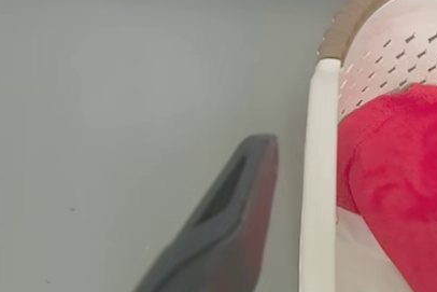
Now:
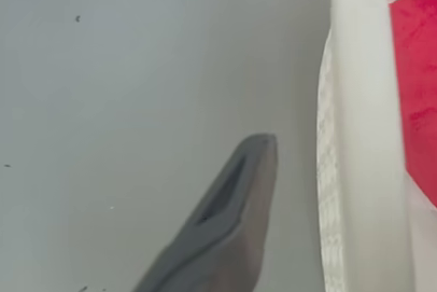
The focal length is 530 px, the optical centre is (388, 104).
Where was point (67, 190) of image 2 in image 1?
[112, 229]
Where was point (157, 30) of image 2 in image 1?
[190, 113]
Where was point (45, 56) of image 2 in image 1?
[106, 128]
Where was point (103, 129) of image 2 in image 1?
[143, 185]
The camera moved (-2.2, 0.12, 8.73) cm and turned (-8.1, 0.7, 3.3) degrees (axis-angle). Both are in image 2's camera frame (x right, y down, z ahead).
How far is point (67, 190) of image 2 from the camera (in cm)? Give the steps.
In image 1: (112, 229)
Lens distortion: small
Without the rotation = (112, 229) rotated by (8.1, -0.7, -3.3) degrees = (116, 168)
Shift in x = 116 - 67 = 49 px
Pixels from centre = 116 - 388 = -272 px
Depth = (focal length × move right - pixels from centre × move ahead) / shift = (530 × (-2.2) - (-272) × 8.73) / 49 = (-1166 - (-2374.56)) / 49 = 1208.56 / 49 = 24.7 cm
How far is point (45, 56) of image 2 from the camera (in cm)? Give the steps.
In image 1: (106, 128)
Lens distortion: small
Without the rotation = (106, 128) rotated by (8.1, -0.7, -3.3) degrees = (97, 69)
Shift in x = 97 - 45 = 52 px
Pixels from centre = 97 - 388 = -291 px
Depth = (focal length × move right - pixels from centre × move ahead) / shift = (530 × (-2.2) - (-291) × 8.73) / 52 = (-1166 - (-2540.43)) / 52 = 1374.43 / 52 = 26.4 cm
